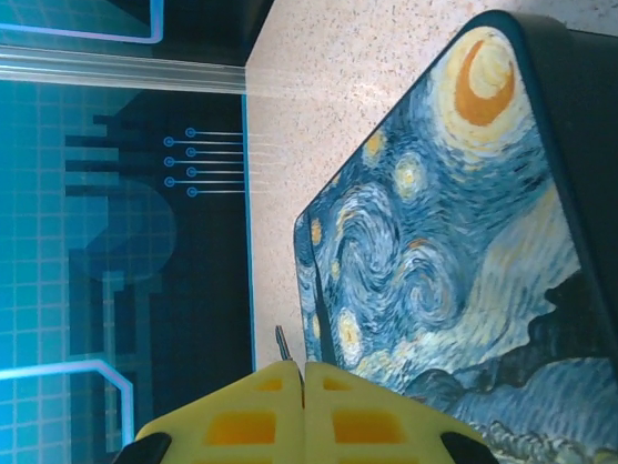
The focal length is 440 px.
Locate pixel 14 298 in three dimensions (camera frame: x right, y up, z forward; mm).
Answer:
(-469, -105, 677)

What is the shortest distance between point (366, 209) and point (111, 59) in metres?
0.714

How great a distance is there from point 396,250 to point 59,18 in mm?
679

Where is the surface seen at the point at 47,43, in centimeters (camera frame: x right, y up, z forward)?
(-41.7, 29.9, 66.8)

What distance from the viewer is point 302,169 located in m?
0.463

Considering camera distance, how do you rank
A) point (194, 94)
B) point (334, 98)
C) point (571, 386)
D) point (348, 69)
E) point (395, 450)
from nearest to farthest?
1. point (395, 450)
2. point (571, 386)
3. point (348, 69)
4. point (334, 98)
5. point (194, 94)

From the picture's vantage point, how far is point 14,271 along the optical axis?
67.9cm

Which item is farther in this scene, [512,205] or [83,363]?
[83,363]

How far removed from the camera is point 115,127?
740mm

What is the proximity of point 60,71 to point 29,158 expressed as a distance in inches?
6.00

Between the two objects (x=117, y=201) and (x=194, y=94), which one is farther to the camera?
(x=194, y=94)

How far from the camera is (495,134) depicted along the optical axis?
0.324ft

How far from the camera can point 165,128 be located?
0.769 meters

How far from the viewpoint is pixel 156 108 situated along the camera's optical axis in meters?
0.765

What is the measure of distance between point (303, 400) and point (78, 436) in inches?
30.91

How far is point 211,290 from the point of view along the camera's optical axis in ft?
2.558

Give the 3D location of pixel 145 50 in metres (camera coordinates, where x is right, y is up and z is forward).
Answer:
(-0.271, 0.302, 0.706)

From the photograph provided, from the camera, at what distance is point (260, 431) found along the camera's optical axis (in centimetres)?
7.3

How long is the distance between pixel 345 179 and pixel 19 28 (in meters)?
0.686

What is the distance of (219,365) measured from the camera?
0.775 metres

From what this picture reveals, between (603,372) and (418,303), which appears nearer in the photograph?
(603,372)

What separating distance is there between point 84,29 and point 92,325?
18.41 inches

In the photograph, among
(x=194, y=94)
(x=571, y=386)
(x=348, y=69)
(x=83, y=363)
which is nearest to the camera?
(x=571, y=386)
